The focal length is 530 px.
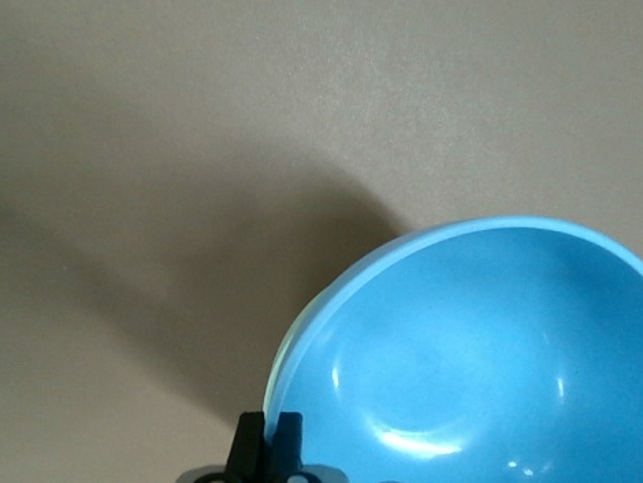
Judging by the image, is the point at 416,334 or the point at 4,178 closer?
the point at 416,334

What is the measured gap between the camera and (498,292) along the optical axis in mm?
175

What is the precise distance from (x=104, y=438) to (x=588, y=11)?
0.319m

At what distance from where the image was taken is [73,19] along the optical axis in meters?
0.218

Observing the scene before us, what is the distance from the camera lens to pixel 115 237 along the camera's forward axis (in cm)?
24.2

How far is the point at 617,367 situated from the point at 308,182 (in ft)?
0.481

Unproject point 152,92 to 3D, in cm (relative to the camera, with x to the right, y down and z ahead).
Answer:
(-7.4, -6.6, 23.0)

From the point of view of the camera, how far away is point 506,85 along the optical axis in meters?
0.259

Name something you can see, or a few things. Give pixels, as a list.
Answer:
- green bowl (285, 349)

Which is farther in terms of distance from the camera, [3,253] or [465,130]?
[465,130]

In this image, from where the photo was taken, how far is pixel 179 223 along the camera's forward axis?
0.808ft

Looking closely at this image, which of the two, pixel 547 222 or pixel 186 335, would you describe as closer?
pixel 547 222

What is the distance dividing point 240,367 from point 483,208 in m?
0.148

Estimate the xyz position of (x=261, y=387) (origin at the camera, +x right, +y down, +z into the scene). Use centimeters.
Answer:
(-3.1, 7.6, 27.3)

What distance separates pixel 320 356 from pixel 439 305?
43mm

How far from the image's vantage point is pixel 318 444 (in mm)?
179

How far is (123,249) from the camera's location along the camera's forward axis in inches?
9.61

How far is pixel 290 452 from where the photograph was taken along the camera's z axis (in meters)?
0.135
